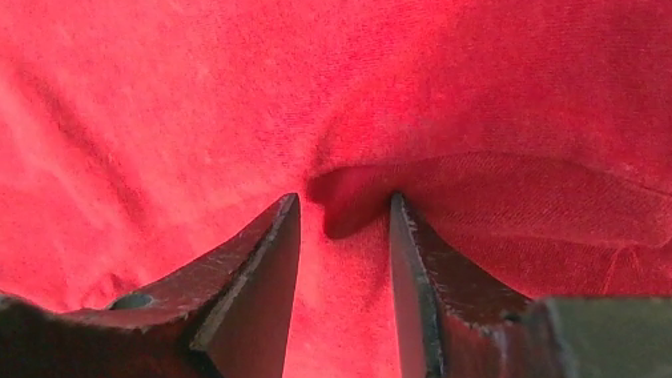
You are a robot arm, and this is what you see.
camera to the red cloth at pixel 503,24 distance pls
11.6cm.
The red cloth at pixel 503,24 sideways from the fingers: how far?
Right: 3.7cm.
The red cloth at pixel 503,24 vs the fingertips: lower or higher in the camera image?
Higher.
